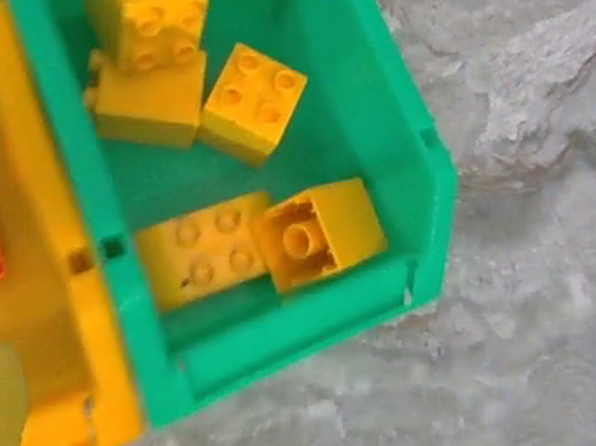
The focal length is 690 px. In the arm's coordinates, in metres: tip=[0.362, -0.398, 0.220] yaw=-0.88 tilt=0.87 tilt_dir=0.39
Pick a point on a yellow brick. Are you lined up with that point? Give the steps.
Yellow brick: pixel (201, 252)
Where the gripper would land if lowered straight down: (210, 392)
Gap right in the picture: about -0.005 m
Gap up in the picture: about 0.050 m
Picture right, in the arm's axes = (cos(yaw), sin(yaw)) = (cos(-0.88), sin(-0.88)) = (0.637, -0.771)
Picture up, in the arm's axes = (-sin(yaw), cos(yaw)) = (0.771, 0.637)
Move = gap right * picture right + gap up * picture up = -0.005 * (0.637, -0.771) + 0.050 * (0.771, 0.637) = (0.035, 0.036) m
Target = tip + move = (0.362, -0.398) + (0.035, 0.036) = (0.397, -0.362) m
Distance to move = sqrt(0.035^2 + 0.036^2) = 0.050 m
Lined up (within 0.02 m)? 0.050 >= 0.02, so no
